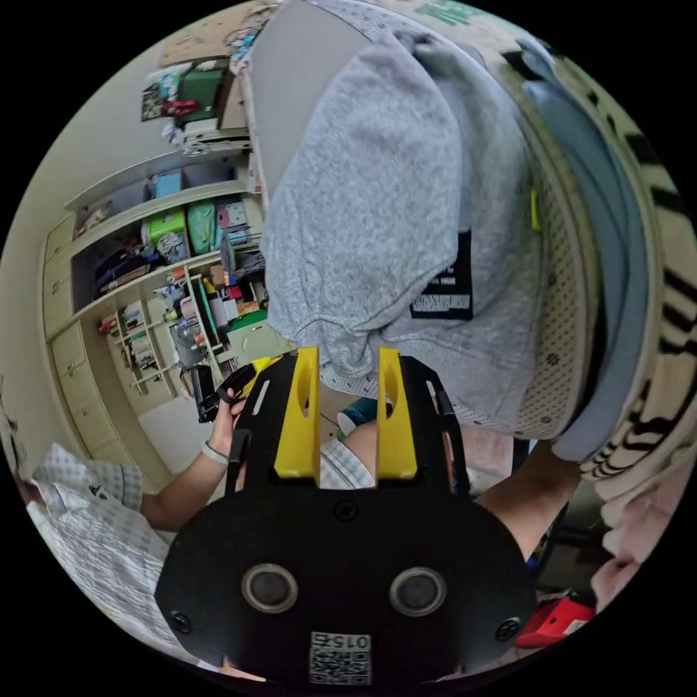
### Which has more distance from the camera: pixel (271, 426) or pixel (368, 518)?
pixel (271, 426)

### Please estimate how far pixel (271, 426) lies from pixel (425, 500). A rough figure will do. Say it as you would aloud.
six centimetres

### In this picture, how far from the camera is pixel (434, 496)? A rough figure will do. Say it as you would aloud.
five centimetres

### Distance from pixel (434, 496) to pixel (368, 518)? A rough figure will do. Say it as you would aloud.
two centimetres

